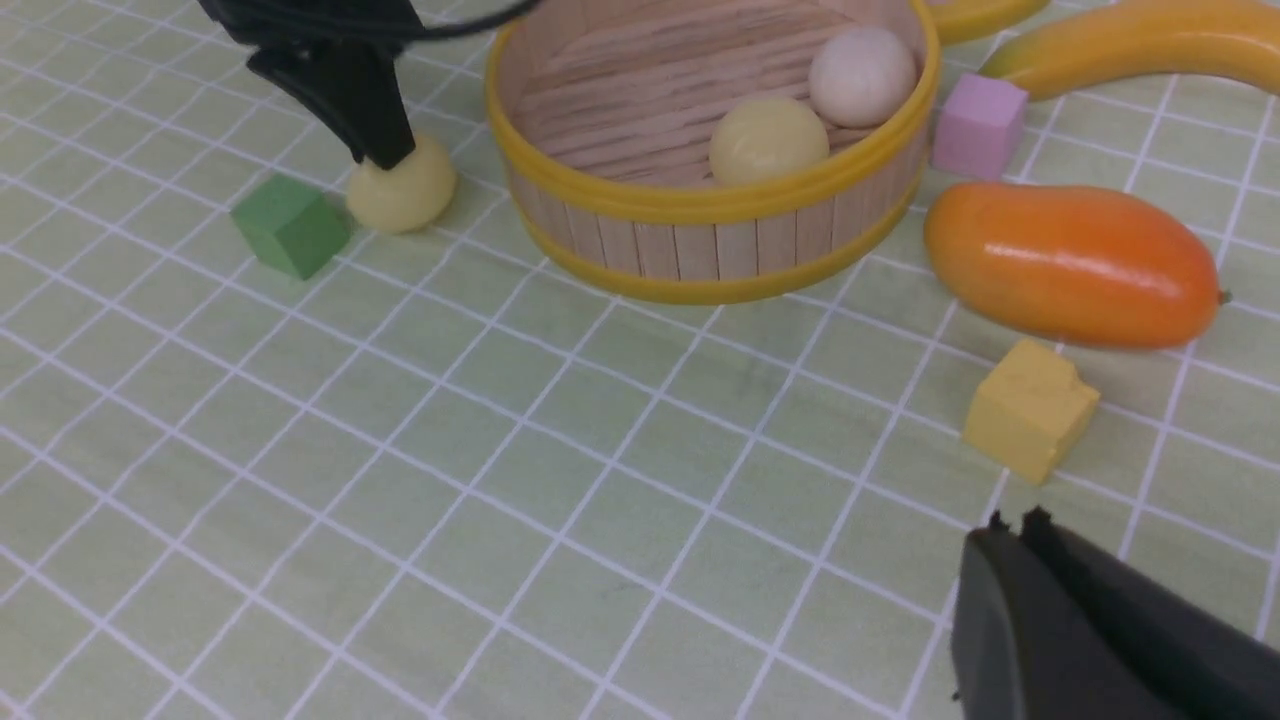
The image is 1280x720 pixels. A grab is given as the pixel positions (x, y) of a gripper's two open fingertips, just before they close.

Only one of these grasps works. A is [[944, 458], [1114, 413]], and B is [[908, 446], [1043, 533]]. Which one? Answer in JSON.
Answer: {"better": "A", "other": "misses"}

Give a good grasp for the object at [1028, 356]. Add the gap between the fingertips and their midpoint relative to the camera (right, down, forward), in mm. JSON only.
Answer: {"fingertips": [[962, 387], [1096, 466]], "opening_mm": 58, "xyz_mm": [147, 19, 363]}

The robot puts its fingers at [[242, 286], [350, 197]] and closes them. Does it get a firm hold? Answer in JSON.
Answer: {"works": true}

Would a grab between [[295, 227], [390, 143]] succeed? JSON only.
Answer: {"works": false, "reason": "finger_hits_object"}

